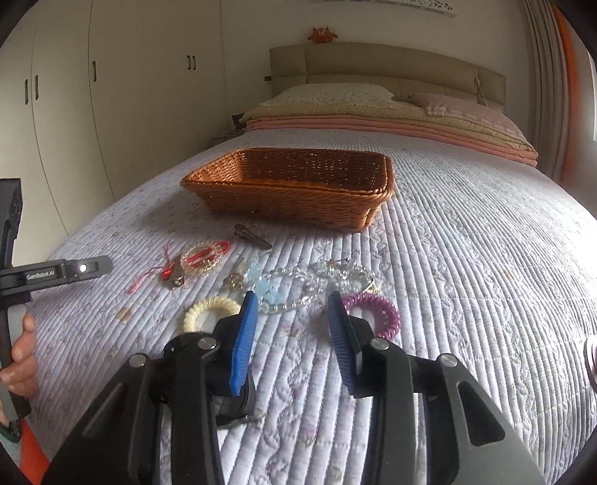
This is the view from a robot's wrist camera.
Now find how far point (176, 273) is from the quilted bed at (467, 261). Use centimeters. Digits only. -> 33.2
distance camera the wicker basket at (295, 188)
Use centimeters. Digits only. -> 24.7
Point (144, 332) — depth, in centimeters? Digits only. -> 17.0
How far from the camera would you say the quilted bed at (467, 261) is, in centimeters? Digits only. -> 22.7
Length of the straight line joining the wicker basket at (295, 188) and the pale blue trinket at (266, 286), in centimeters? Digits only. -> 10.6
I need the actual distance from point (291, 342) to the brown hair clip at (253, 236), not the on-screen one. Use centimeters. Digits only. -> 14.3
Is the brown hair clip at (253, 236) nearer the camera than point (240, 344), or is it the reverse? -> point (240, 344)
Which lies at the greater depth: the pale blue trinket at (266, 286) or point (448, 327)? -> pale blue trinket at (266, 286)
